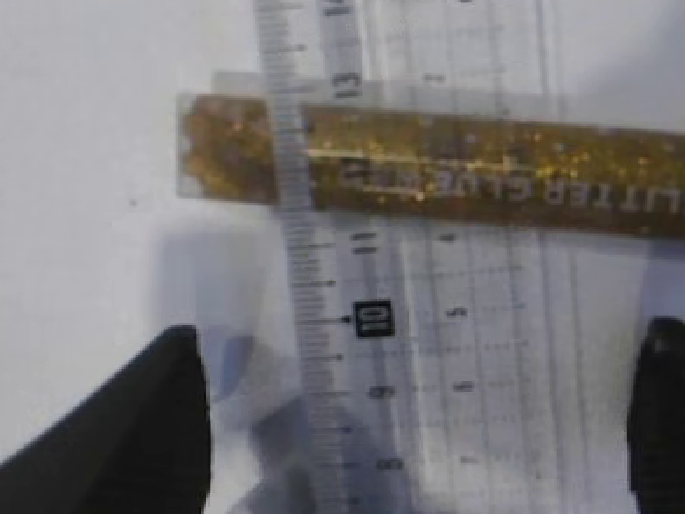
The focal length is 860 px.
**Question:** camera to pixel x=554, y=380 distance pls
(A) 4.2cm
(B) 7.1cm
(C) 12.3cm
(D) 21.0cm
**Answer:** C

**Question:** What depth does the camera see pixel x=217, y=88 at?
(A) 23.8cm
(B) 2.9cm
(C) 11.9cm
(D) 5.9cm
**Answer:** C

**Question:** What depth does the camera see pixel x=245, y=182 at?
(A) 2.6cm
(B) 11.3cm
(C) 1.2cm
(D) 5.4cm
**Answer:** B

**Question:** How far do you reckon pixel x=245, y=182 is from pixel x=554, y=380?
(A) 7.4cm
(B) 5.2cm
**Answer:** B

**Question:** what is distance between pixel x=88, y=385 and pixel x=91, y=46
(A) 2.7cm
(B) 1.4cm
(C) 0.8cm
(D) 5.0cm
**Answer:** D

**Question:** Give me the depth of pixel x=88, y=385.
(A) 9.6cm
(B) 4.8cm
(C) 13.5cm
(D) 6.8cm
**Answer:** C

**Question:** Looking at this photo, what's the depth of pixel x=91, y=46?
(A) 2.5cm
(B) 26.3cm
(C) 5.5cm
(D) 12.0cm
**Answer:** D

